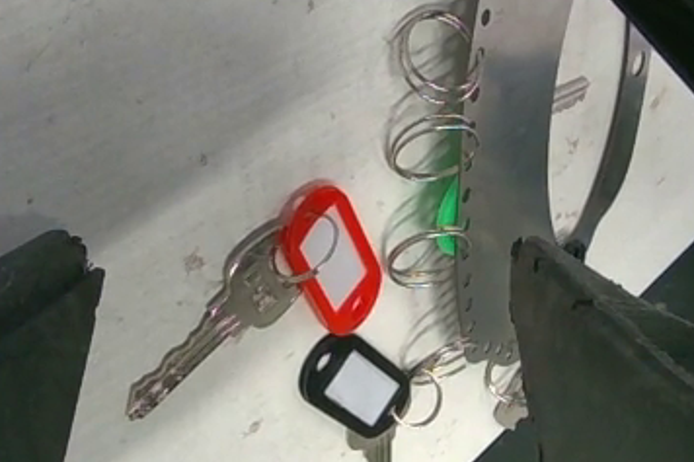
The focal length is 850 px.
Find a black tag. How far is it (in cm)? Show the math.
Position in the image: (355, 386)
Opposite edges: (330, 416), (377, 354)
Apparent size = √((377 - 330)² + (416 - 354)²) = 78 px
Physical size ≈ 2.1 cm
Depth = focal length · physical size / apparent size = 850 · 2.1 / 78 = 22.9 cm
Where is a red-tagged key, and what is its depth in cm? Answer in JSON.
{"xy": [326, 244], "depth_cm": 20.5}
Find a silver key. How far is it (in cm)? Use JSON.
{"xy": [252, 299], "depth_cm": 19.5}
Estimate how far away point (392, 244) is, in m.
0.228
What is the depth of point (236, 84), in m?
0.173
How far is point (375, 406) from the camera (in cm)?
24.2
